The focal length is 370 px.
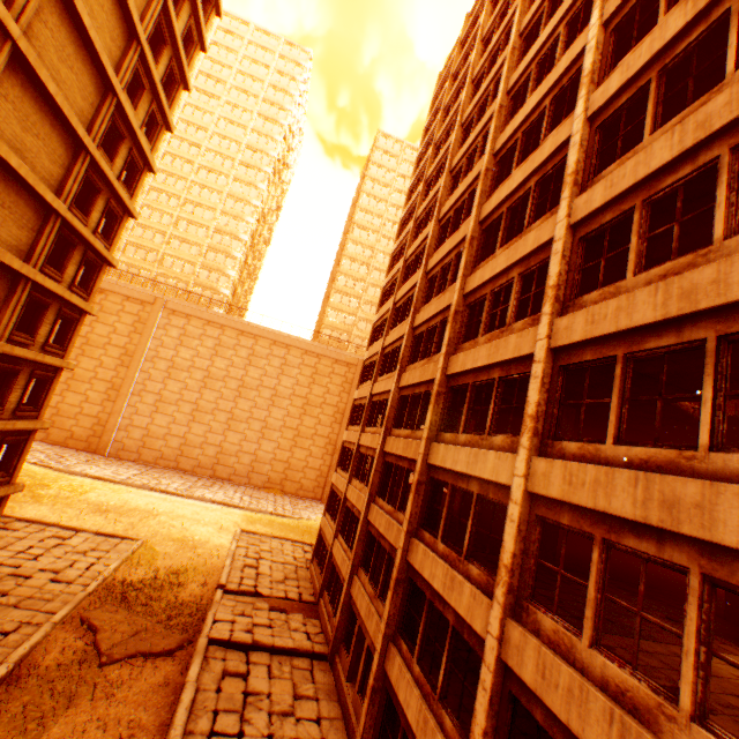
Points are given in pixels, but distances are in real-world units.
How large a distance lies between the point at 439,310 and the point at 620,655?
11525 millimetres

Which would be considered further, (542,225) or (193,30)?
(193,30)

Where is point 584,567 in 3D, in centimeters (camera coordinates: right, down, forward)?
(837, 770, 1437)

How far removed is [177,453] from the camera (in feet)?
137

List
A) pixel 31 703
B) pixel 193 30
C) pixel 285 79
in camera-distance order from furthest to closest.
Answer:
1. pixel 285 79
2. pixel 193 30
3. pixel 31 703

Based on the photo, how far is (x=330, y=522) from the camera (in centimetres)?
2323

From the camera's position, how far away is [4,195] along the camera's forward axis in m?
12.7

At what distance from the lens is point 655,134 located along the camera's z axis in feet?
23.0

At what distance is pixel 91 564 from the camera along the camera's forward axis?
19.1 metres

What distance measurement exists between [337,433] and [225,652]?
32.5 meters

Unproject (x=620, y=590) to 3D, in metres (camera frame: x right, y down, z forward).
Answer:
(8.09, 7.13, 11.91)

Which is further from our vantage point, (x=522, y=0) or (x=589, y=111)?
(x=522, y=0)

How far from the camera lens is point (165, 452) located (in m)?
41.4

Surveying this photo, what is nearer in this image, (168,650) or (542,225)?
(542,225)

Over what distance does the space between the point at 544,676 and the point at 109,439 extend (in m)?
46.1

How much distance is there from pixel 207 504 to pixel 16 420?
18373 mm

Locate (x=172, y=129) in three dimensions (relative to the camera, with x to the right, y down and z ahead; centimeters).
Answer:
(-1169, -1423, 2194)

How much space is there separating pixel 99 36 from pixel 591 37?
18.0m

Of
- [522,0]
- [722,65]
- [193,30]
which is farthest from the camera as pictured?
[193,30]

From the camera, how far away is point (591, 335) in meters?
6.89

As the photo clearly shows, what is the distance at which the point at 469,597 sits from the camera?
8078mm

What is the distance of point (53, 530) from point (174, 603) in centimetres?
1063

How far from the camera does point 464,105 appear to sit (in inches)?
815
